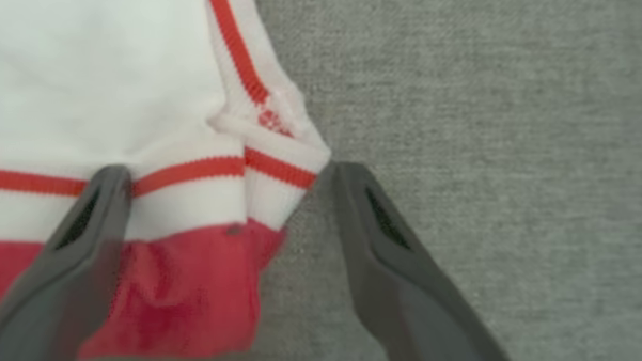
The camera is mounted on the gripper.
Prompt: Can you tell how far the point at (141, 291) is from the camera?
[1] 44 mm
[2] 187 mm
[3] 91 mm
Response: [3]

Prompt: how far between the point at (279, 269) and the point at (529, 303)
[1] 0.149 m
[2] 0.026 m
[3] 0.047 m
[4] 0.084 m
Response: [3]

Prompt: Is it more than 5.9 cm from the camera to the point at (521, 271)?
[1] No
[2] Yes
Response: [2]

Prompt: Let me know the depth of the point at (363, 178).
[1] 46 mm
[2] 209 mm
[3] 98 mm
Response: [3]

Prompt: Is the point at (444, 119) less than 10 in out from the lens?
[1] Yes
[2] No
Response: [1]

